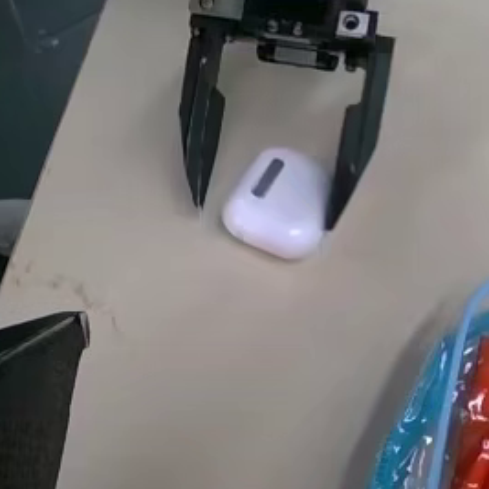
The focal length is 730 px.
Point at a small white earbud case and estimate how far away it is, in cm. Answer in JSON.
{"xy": [273, 213], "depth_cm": 30.2}
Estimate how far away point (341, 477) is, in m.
0.264
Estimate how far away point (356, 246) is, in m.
0.323
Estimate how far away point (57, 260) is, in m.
0.305
